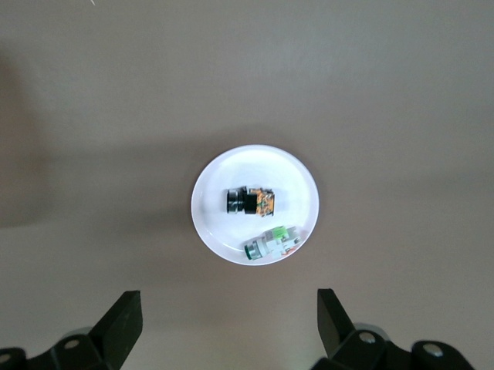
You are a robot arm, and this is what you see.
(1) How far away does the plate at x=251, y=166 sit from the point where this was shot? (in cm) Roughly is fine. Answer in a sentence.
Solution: The plate appears at a camera distance of 43 cm.
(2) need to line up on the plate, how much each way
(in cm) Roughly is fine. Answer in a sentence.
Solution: The planar move that aligns the end effector with the plate is 2 cm to the right and 6 cm up.
